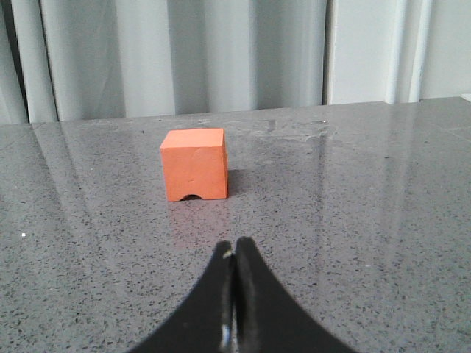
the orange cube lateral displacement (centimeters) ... 4.3 to the left
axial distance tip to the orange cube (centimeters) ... 23.9
